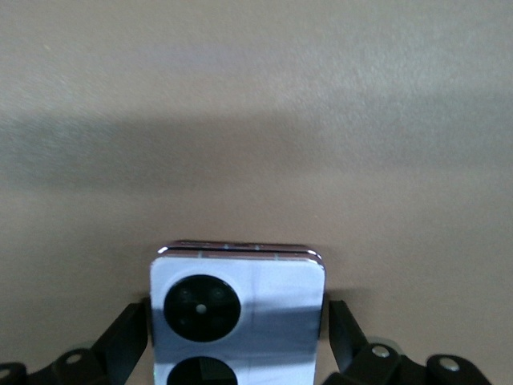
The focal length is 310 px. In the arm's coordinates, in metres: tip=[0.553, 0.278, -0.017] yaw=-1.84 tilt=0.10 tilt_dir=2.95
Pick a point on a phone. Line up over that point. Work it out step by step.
Phone: at (237, 306)
Spot straight below the gripper: (238, 306)
Gap right in the image ≈ 0.002 m
Gap up in the image ≈ 0.020 m
Image right, in the arm's axes = (cos(yaw), sin(yaw)) = (cos(-1.84), sin(-1.84)) = (-0.266, -0.964)
Image up, in the arm's axes = (-sin(yaw), cos(yaw)) = (0.964, -0.266)
Move = gap right × image right + gap up × image up = 0.002 × (-0.266, -0.964) + 0.020 × (0.964, -0.266) = (0.019, -0.007) m
New position = tip + move = (0.553, 0.278) + (0.019, -0.007) = (0.572, 0.271) m
Length of the move = √(0.019² + (-0.007)²) = 0.02025 m
Lined up to begin with (within 0.02 m)? 0.02025 ≥ 0.02, so no
